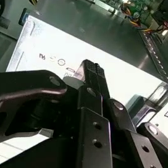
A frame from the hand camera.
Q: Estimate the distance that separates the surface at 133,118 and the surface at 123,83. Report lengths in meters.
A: 0.034 meters
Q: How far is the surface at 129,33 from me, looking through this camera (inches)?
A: 11.5 inches
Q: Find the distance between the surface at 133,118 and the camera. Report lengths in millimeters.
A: 230 millimeters
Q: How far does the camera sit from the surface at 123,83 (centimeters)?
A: 22.3 centimeters
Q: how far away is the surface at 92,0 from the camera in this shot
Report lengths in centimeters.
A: 31.7 centimeters
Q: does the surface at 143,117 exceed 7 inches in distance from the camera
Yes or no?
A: yes
